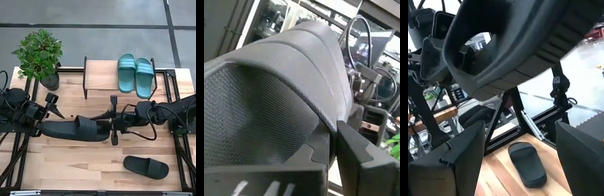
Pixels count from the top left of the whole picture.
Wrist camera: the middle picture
The photo places pixel 231,184 at a depth of 1.5 inches.
The depth of the strap @ 313,60 is 4.4 inches.
distance from pixel 212,137 to the strap @ 313,60 is roughly 2.8 inches
Between pixel 378,144 and pixel 212,137, the one that comes first in depth is pixel 212,137.
Out of pixel 399,139 and pixel 399,16, closest to the camera is pixel 399,139.
